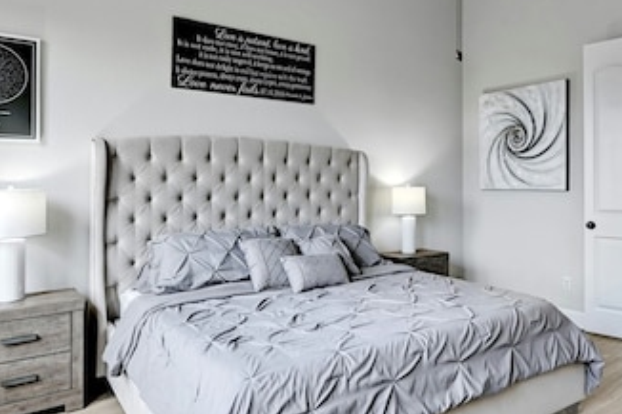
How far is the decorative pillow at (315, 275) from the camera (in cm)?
301.4
